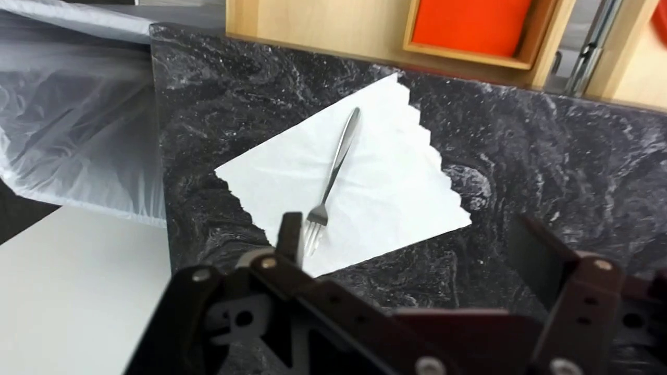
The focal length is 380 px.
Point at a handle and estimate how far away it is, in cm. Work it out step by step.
Pixel: (350, 125)
Endpoints: (325, 202), (356, 107)
Span in pixels = √((356 − 325)² + (202 − 107)²) = 100 px
Physical span ≈ 11.9 cm
Depth = focal length × physical span / span in pixels = 380 × 11.9 / 100 = 45.2 cm
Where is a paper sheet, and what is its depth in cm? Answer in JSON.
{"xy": [392, 203], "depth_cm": 44.8}
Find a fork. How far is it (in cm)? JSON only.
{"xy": [318, 219], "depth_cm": 46.4}
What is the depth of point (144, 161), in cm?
81.2
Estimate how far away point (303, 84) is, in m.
0.404
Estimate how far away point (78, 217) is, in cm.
97.5
